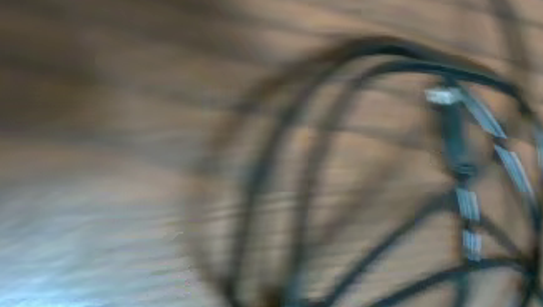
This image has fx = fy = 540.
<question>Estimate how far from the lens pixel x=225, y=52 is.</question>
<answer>The camera is separated from pixel x=225, y=52 by 0.150 m.</answer>
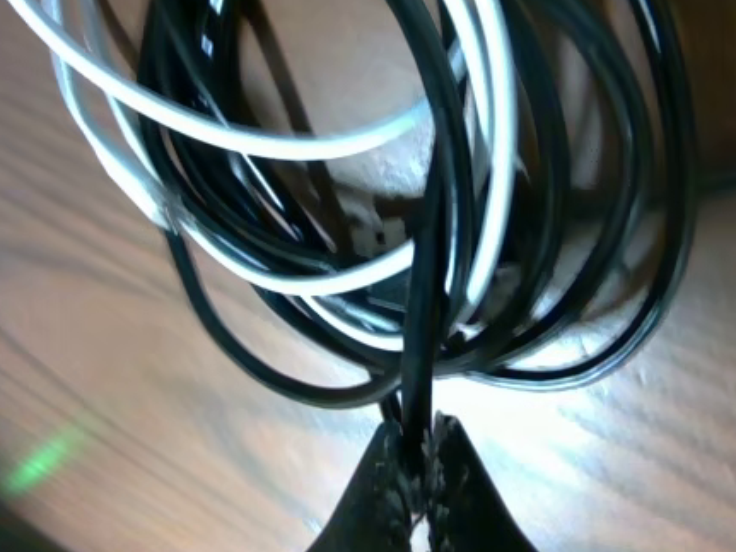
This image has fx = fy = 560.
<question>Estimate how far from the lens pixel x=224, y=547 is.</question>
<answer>The camera is separated from pixel x=224, y=547 by 0.215 m.</answer>
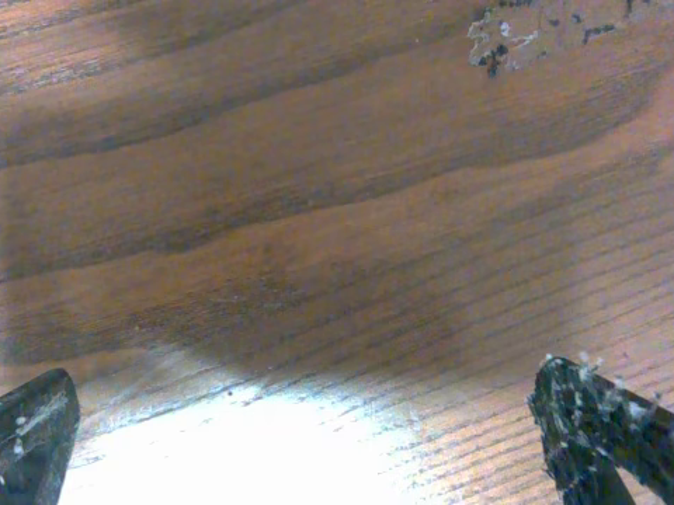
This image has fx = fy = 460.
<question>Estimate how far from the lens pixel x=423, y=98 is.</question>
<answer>The camera is separated from pixel x=423, y=98 by 0.111 m.</answer>
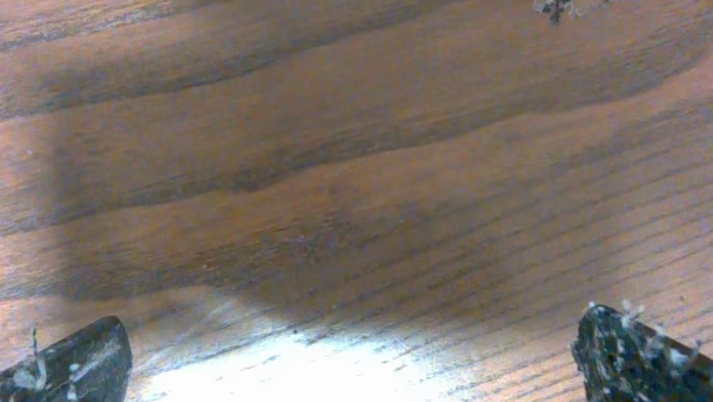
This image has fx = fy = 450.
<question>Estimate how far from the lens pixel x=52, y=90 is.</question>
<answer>The camera is separated from pixel x=52, y=90 by 0.098 m.</answer>
